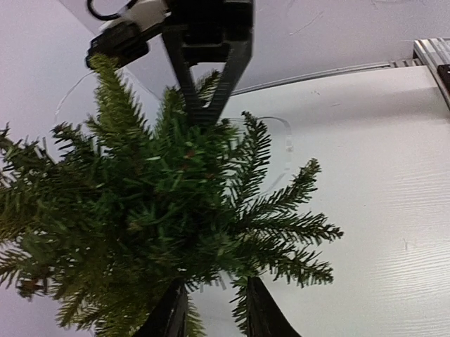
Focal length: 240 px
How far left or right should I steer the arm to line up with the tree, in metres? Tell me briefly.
0.077m left, approximately.
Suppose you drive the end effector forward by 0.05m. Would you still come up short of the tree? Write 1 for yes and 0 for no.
0
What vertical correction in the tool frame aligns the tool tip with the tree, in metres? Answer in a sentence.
It's 0.015m up.
